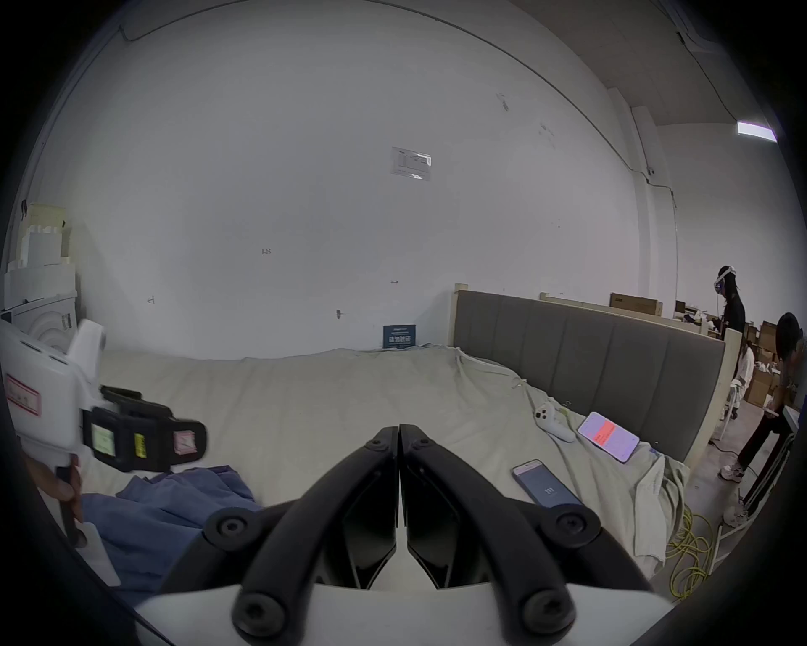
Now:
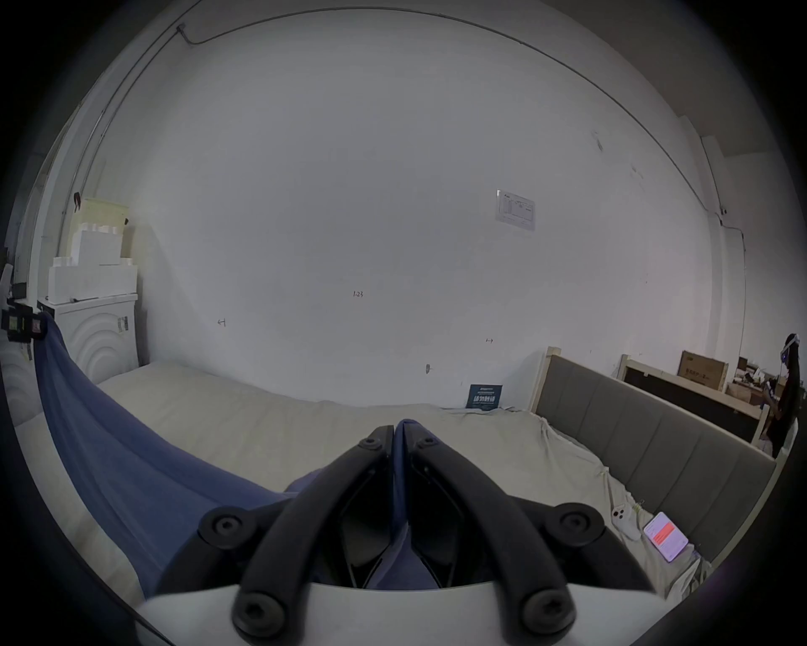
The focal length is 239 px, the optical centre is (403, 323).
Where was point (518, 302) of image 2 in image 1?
[418, 245]
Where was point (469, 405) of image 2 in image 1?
[385, 346]
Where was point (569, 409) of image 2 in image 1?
[479, 334]
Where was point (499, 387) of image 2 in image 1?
[413, 327]
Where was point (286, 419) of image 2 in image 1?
[210, 373]
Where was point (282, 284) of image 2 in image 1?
[200, 252]
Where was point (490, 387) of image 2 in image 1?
[403, 327]
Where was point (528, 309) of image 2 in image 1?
[430, 251]
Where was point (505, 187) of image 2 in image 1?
[400, 144]
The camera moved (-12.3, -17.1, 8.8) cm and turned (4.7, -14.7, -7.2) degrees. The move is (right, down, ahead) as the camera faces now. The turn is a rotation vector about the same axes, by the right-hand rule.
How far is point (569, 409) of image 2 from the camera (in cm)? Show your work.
Same point in image 1: (479, 334)
Lens distortion: too large to triangulate
Depth by eye ≈ 78.5 cm
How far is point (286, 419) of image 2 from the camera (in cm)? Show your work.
Same point in image 1: (210, 373)
Lens distortion: too large to triangulate
Depth by eye ≈ 73.6 cm
